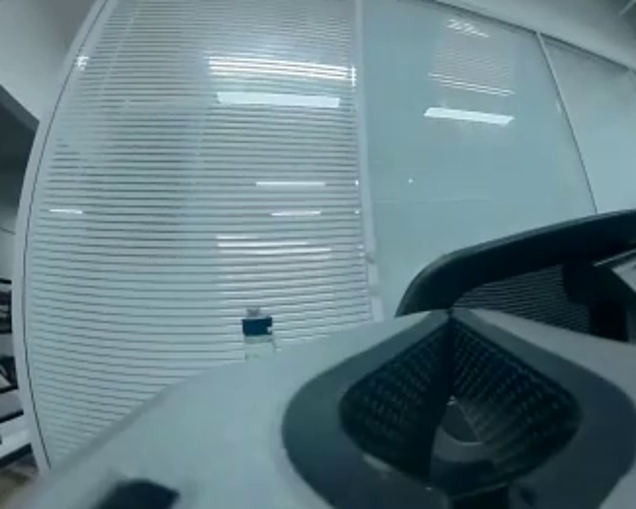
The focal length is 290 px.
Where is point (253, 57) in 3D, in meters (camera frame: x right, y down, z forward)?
(-0.275, -0.664, 0.944)

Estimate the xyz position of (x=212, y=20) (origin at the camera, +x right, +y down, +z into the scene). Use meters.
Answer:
(-0.476, -0.830, 0.952)

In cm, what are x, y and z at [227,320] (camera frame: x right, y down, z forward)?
(-24.7, 18.1, 87.7)

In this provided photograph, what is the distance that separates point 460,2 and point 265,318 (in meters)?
1.58

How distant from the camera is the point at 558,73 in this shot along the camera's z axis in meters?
1.00

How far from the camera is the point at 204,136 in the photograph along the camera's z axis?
91.5 centimetres

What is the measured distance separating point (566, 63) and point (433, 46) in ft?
3.05

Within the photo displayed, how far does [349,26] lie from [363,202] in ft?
2.44

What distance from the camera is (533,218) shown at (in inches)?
36.61

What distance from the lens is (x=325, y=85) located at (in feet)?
3.10

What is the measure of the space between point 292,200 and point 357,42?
67.8cm

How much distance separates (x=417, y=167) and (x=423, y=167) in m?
0.02

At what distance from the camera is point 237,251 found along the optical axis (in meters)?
0.89

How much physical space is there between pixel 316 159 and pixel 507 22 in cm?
131.5

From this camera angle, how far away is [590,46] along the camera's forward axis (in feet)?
3.38

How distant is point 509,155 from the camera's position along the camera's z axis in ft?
3.11

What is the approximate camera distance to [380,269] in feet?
2.94

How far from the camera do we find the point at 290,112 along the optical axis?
36.70 inches
